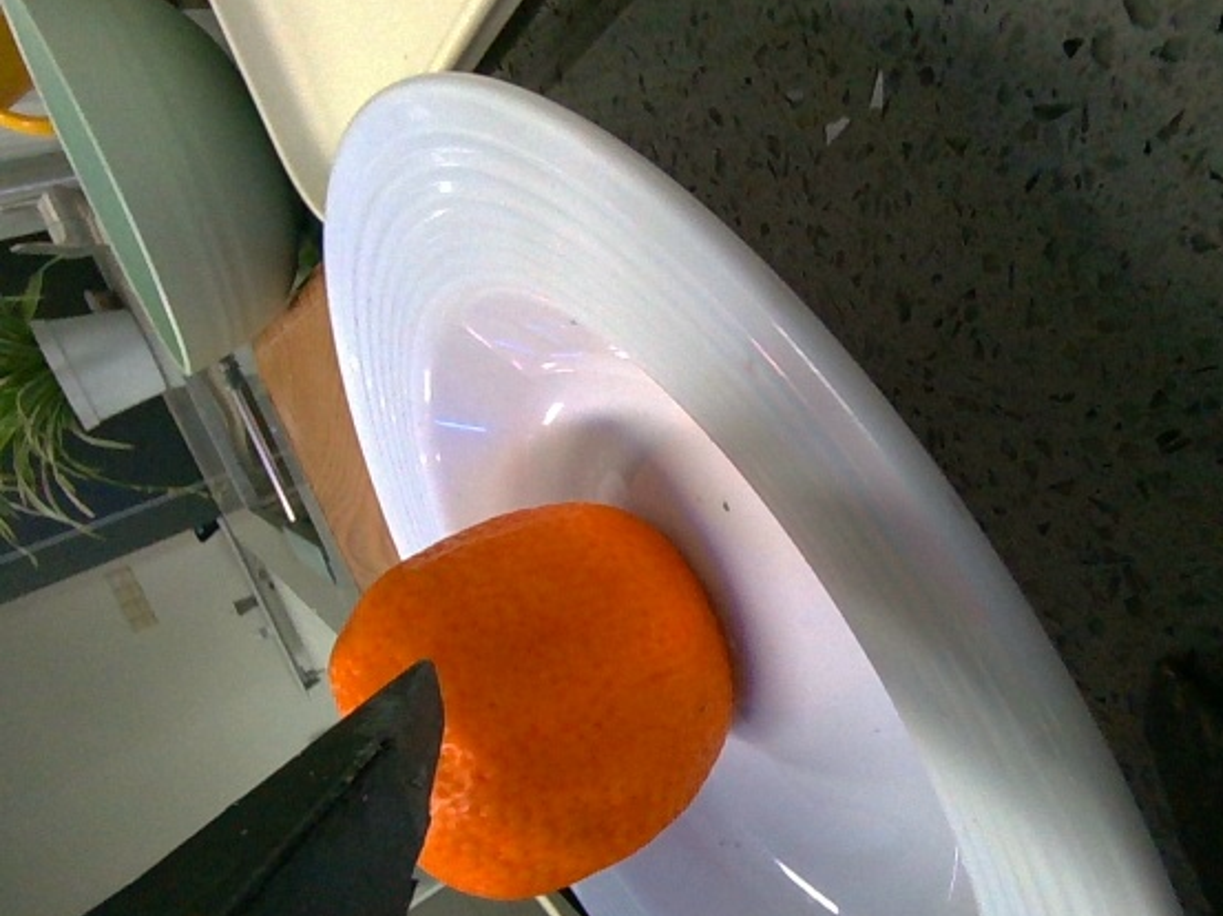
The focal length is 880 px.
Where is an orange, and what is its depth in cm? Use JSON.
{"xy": [567, 629], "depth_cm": 14.4}
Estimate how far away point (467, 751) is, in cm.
13.3
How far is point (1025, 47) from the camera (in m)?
0.080
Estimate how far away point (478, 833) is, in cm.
13.4
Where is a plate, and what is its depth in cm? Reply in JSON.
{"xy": [912, 830], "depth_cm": 14.1}
